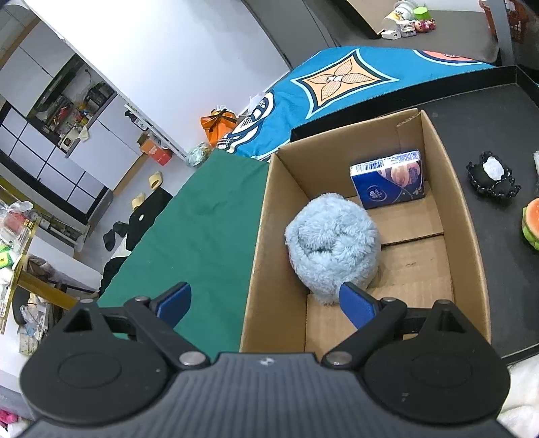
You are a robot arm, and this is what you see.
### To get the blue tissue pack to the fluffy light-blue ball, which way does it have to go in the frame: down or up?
down

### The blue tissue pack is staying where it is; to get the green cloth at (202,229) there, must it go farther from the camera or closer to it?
closer

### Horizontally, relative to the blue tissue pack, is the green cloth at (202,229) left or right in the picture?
left

